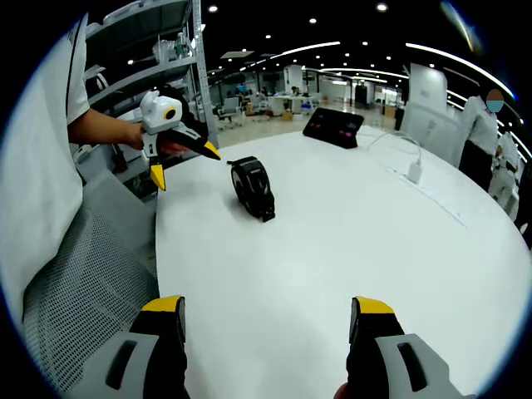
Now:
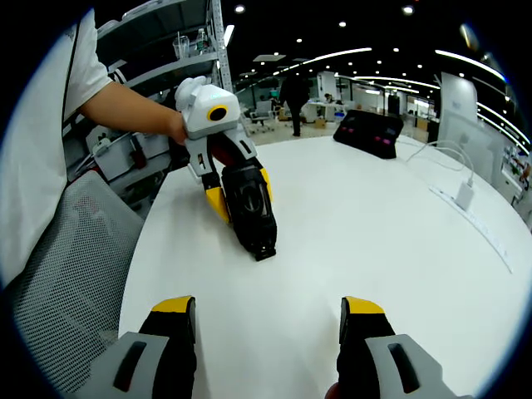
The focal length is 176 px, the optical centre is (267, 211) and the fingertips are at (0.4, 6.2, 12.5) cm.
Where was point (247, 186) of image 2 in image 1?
[255, 171]
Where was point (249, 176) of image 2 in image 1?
[255, 166]
